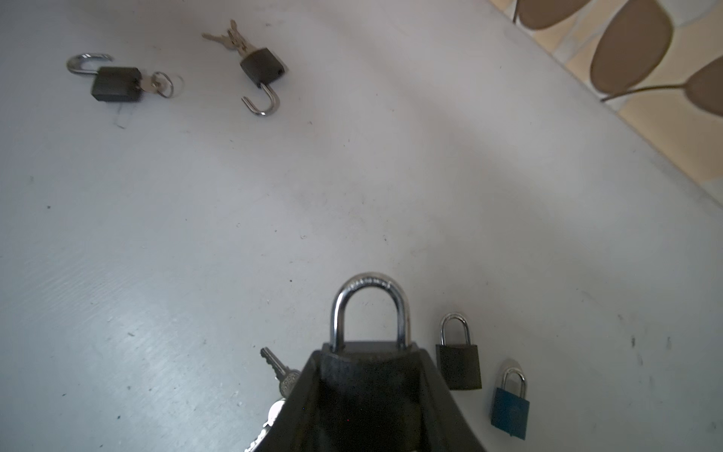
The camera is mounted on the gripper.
If the padlock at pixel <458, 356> had been mistakenly moved to exactly where the silver key at pixel <287, 375> is, which way would it need to go back in the image, right or left? -> right
If the photo were cut along a vertical line running between the silver key at pixel <287, 375> and the padlock, which piece would hold the padlock, the left or right one? -> right
